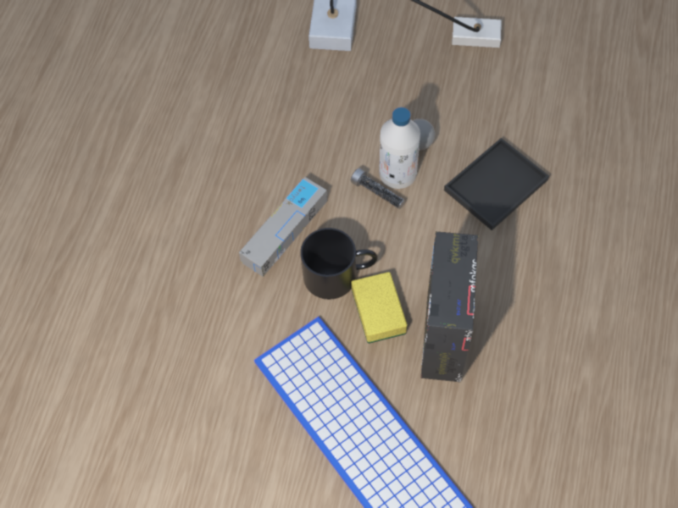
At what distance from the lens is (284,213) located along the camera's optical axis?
1721 millimetres

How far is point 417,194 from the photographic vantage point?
70.05 inches

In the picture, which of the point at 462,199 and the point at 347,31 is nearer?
the point at 462,199

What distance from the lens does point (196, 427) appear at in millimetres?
1582

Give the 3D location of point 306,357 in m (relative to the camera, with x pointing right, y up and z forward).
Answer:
(-0.053, -0.168, 1.617)

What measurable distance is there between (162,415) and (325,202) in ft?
1.540

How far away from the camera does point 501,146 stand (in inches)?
71.66

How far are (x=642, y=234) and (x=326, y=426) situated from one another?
0.645 m

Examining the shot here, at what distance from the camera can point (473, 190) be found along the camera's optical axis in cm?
177.7

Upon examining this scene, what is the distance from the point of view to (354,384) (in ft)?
5.232

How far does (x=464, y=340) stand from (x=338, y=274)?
25.5 cm

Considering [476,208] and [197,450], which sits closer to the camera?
[197,450]

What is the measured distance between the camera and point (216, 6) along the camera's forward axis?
1.999 meters

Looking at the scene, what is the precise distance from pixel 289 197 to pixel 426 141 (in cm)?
26.8

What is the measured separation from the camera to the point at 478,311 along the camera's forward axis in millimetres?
1667

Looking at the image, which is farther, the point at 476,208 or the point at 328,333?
the point at 476,208

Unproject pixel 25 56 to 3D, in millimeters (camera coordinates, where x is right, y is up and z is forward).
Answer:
(-610, 386, 1948)
